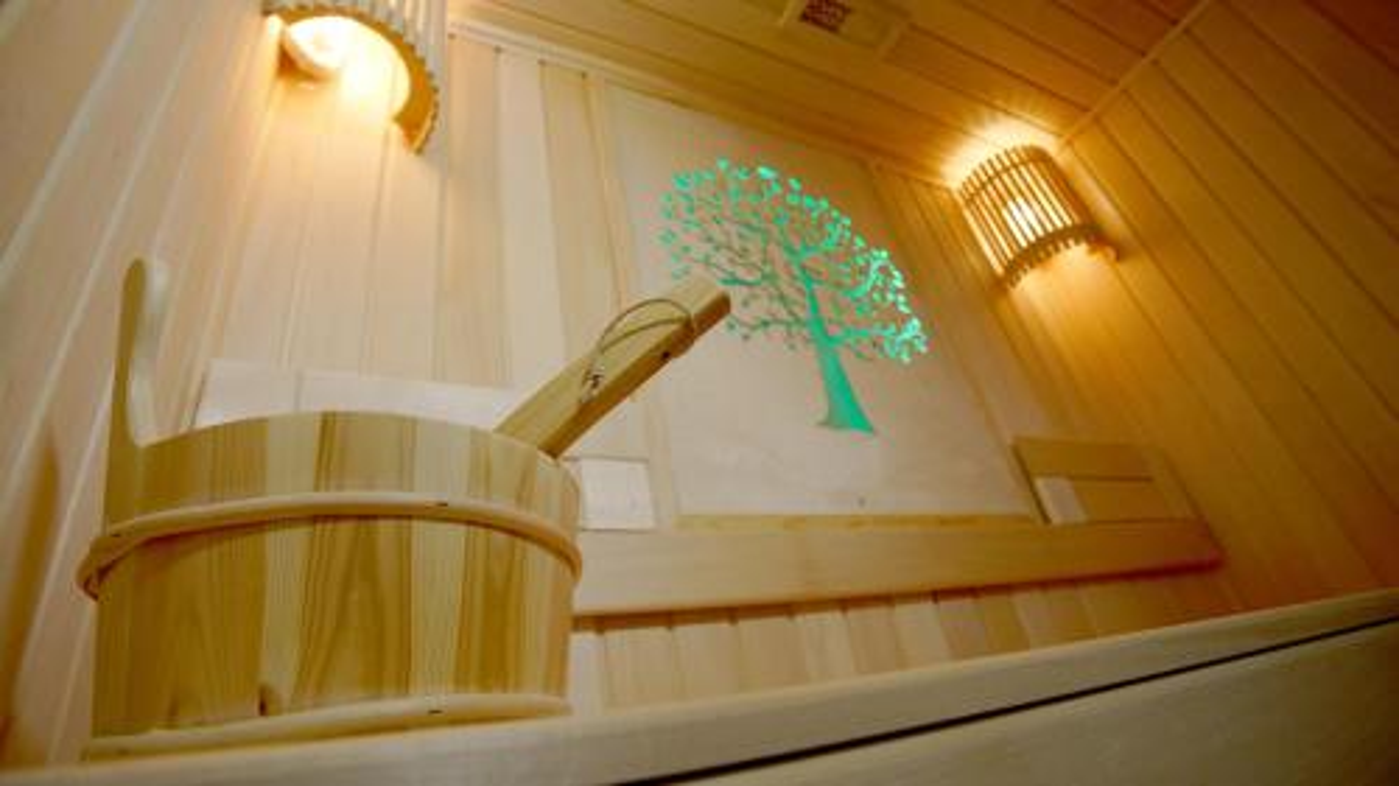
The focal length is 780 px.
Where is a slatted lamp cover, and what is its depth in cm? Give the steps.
Position in the image: (1025, 211)
Edges: (972, 172), (1109, 250)
Span in the image = √((1109 - 972)² + (250 - 172)²) = 158 px
Real span ≈ 29.9 cm
Depth = focal length · real span / span in the image = 780 · 29.9 / 158 = 147.6 cm
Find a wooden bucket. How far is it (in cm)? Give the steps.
Position in the image: (342, 552)
Edges: (102, 630), (728, 306)
Span in the image = √((728 - 102)² + (630 - 306)²) = 705 px
Real span ≈ 34.1 cm
Depth = focal length · real span / span in the image = 780 · 34.1 / 705 = 37.7 cm
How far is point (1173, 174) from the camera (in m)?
1.413
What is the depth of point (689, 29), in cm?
131.1
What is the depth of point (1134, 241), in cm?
144.4
